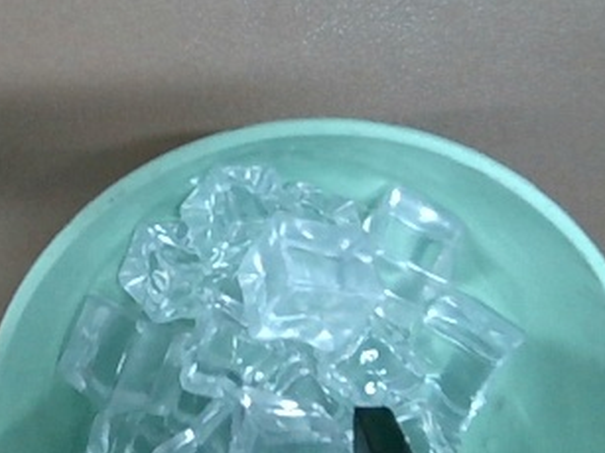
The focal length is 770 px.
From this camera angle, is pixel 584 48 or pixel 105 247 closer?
pixel 105 247

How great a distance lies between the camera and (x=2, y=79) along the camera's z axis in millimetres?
183

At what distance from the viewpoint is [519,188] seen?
159 mm

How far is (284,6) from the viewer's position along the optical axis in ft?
0.612

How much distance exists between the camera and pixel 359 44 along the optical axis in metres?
0.191

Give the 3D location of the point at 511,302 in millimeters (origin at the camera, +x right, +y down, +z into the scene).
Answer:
(48, 17, 185)

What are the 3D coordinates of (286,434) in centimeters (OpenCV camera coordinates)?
(-0.4, 4.7, 17.9)

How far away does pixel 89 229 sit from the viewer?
0.154 metres

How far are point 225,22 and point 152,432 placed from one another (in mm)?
101

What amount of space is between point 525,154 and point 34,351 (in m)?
0.129

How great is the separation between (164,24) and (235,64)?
0.020 metres

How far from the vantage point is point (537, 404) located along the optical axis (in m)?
0.187

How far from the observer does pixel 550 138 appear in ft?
0.661

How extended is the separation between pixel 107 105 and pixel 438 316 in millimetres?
96

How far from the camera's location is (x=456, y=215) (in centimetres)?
18.0

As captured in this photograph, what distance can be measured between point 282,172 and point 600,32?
0.090 meters

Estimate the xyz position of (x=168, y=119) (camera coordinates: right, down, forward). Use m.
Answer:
(-0.034, -0.027, 0.190)

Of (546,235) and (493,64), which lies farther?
(493,64)

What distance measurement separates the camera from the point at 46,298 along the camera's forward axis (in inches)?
6.17

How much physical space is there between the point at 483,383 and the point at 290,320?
0.050 m

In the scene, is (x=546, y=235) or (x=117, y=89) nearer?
(x=546, y=235)
